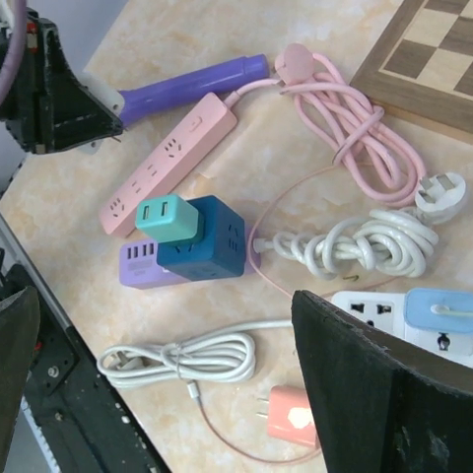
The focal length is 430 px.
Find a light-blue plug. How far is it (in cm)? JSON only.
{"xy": [441, 300], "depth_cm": 27.3}
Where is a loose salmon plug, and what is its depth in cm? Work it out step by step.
Location: (292, 416)
Edges: (292, 386), (292, 441)
Apparent size = 441 - 386 = 55 px
Real size ≈ 4.4 cm
Depth = focal length * real size / apparent size = 430 * 4.4 / 55 = 34.4 cm
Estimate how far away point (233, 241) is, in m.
0.384
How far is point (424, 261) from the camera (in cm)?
32.0
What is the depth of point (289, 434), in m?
0.350
